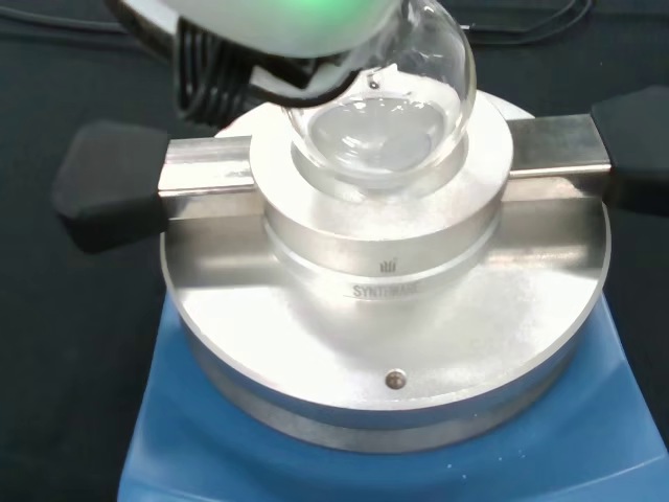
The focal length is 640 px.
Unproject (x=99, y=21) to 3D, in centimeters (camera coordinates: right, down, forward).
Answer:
(-16.6, -16.1, 45.0)

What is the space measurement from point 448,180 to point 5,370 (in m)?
0.21

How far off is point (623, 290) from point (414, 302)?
15.3 cm

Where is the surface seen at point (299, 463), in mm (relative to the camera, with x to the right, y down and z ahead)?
(-11, 64, 192)

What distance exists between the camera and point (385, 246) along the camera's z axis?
0.17 meters

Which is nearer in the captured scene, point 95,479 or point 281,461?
point 281,461

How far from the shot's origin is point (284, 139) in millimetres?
194

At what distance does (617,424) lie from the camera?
19.5 centimetres

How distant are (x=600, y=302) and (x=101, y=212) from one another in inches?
6.56

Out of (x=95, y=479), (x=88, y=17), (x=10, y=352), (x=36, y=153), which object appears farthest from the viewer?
(x=88, y=17)

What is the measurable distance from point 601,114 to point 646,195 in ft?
0.10

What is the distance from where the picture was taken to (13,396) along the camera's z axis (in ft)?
0.90

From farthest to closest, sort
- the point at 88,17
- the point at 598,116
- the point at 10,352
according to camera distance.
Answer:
1. the point at 88,17
2. the point at 10,352
3. the point at 598,116

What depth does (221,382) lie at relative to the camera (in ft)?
0.64

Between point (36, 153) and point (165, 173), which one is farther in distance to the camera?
point (36, 153)

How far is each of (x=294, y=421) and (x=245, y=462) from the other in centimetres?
2.0

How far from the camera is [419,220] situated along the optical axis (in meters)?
0.17

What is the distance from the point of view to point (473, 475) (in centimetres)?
18.7

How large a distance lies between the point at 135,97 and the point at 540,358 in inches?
12.21

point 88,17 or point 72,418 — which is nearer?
point 72,418

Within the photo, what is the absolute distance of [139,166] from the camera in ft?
0.63

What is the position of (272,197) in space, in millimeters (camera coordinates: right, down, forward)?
(-18, -16, 180)

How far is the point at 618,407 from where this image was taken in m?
0.20
